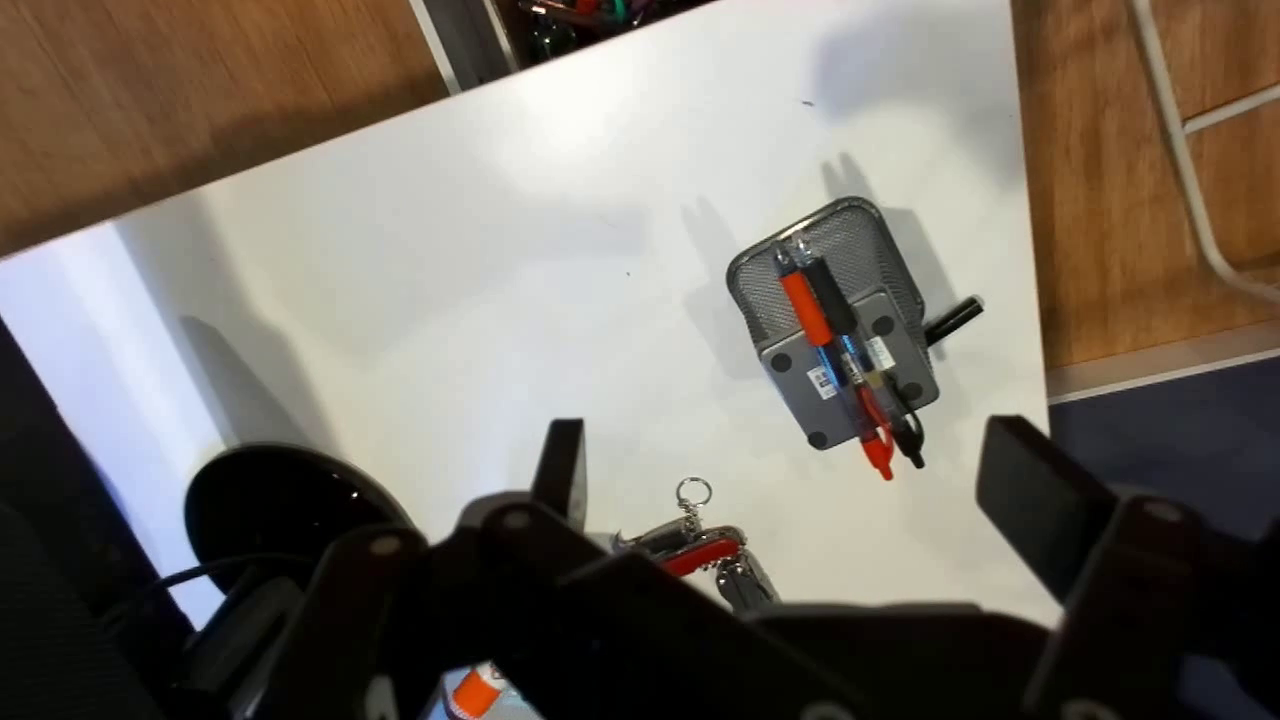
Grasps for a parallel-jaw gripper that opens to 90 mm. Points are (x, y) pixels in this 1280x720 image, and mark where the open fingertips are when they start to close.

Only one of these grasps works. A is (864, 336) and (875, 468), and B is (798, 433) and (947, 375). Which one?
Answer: B

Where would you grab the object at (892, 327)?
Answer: [[761, 386], [927, 310]]

